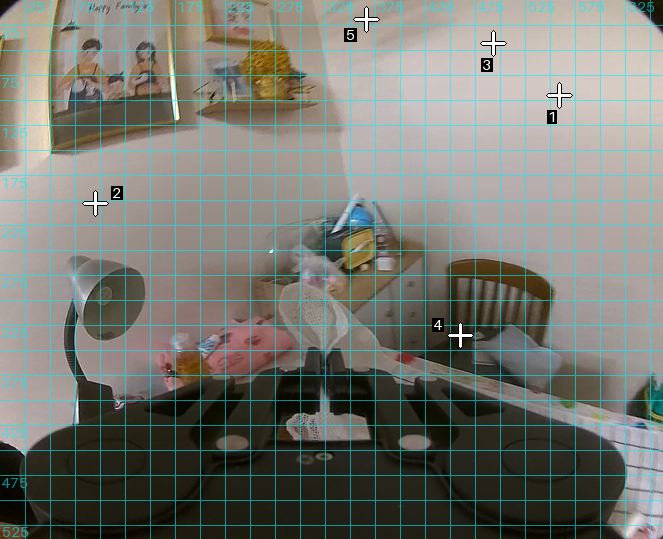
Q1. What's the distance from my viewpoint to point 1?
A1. 64.9 centimeters.

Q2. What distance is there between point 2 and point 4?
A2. 139.6 centimeters.

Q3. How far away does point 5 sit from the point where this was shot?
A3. 92.8 centimeters.

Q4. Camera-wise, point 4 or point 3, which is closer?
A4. Point 3.

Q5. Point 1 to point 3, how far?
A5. 28.8 centimeters.

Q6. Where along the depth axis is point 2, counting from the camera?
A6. 61.4 centimeters.

